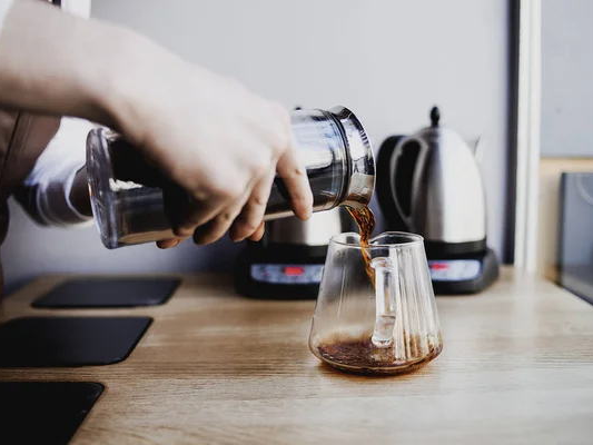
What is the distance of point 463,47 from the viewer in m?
1.19

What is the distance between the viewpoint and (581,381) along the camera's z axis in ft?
2.08

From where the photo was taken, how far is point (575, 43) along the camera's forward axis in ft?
3.48

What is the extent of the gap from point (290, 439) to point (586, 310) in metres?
0.57

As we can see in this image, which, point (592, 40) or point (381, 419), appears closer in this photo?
point (381, 419)

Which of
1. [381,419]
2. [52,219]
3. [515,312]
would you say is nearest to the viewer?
[381,419]

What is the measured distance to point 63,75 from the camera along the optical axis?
0.44 metres

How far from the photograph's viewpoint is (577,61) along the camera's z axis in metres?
1.06

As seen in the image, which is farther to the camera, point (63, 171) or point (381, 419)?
point (63, 171)

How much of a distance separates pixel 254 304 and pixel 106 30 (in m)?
0.61

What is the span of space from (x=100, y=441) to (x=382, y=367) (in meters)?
0.30

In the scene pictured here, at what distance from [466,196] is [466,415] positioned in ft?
1.67

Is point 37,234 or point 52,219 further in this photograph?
point 37,234

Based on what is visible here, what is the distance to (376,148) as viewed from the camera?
121 centimetres

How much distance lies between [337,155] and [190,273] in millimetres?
701

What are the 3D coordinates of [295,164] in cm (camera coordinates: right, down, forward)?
(0, -6, 56)

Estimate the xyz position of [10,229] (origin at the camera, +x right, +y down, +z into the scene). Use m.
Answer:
(-0.60, 0.02, 1.24)

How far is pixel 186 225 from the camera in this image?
21.6 inches

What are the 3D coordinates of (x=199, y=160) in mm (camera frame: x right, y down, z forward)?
(-79, -51, 480)

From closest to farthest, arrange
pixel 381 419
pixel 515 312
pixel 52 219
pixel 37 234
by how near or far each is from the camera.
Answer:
pixel 381 419, pixel 515 312, pixel 52 219, pixel 37 234

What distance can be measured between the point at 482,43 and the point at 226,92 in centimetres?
86

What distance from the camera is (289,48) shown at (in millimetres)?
1197

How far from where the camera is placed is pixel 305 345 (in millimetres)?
772
